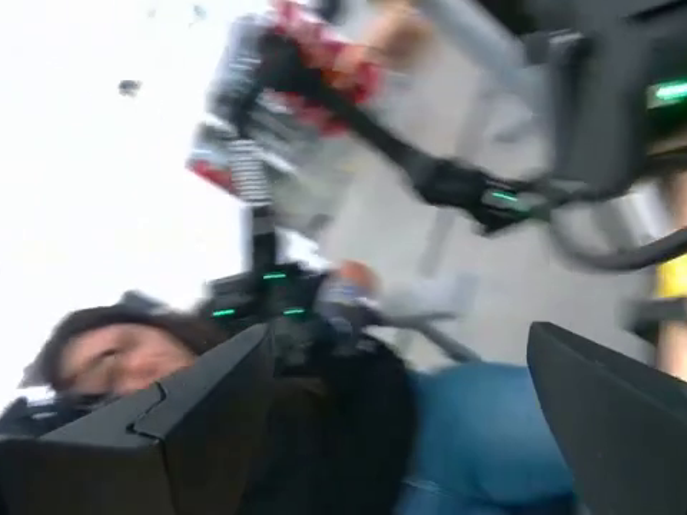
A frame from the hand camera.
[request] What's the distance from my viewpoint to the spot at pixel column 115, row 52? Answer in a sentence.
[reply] The depth of the spot at pixel column 115, row 52 is 3507 millimetres.
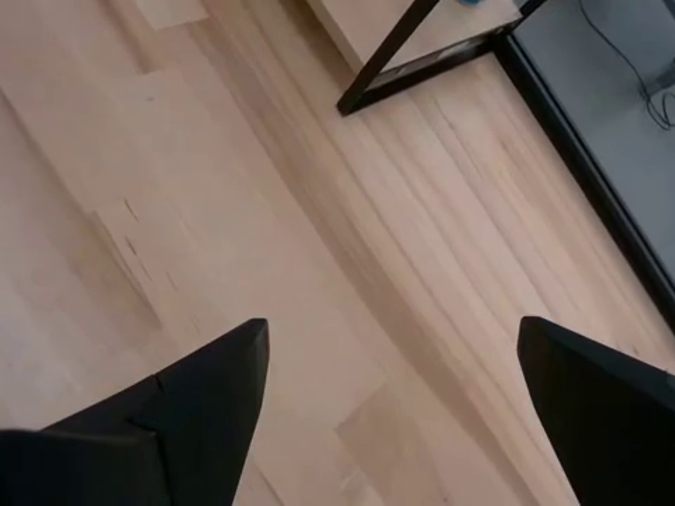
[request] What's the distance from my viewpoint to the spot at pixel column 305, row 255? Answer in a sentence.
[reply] The depth of the spot at pixel column 305, row 255 is 294 millimetres.
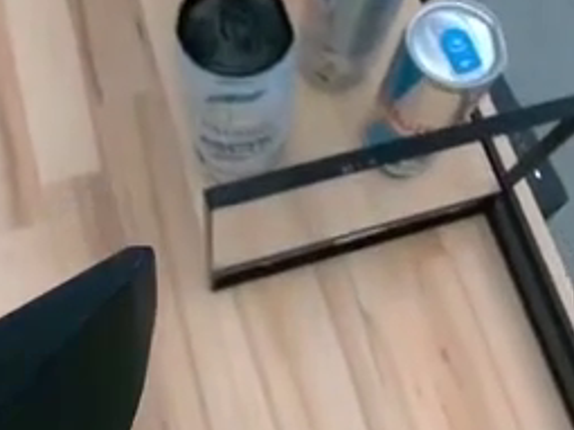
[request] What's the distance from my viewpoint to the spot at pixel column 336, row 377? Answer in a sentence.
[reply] The depth of the spot at pixel column 336, row 377 is 481 millimetres.
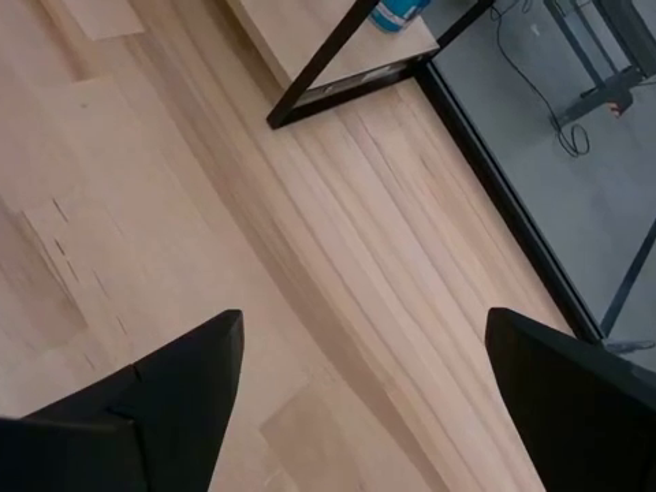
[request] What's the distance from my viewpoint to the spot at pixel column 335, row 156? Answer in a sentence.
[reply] The depth of the spot at pixel column 335, row 156 is 376 millimetres.
